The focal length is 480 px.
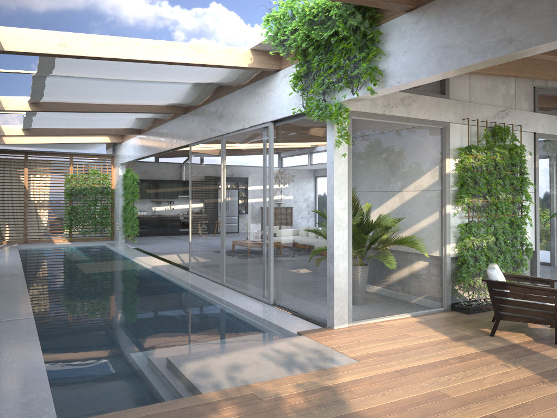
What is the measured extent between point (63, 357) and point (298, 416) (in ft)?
9.15

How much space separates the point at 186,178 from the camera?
2063 centimetres

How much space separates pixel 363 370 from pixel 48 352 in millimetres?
3319

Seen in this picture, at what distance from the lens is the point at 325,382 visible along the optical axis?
4.14m

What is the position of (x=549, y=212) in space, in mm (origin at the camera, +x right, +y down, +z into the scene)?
(4517, 59, 8036)

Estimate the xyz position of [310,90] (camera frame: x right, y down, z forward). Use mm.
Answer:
(396, -1479, 6003)

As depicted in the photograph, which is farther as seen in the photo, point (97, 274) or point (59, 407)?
point (97, 274)

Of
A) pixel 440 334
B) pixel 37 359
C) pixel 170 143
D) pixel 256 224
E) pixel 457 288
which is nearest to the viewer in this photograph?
pixel 37 359

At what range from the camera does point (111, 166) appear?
1757 centimetres

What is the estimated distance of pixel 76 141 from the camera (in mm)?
15613

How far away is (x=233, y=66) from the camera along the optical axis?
6.54m

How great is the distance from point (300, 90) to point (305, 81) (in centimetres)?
26

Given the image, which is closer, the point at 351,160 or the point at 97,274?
the point at 351,160

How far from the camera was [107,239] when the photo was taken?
1751 cm

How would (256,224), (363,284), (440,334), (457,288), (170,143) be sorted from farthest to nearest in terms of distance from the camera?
(170,143), (256,224), (457,288), (363,284), (440,334)

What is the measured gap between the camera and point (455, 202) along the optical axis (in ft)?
22.3

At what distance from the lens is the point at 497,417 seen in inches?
138

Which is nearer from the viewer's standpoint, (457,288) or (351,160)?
(351,160)

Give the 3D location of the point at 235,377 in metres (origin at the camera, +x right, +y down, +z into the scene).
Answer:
(-0.38, 1.49, 4.26)

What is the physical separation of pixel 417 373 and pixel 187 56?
4591 mm

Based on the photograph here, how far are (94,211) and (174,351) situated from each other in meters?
13.1

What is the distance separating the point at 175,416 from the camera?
138 inches

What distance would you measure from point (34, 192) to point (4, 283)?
9125 millimetres
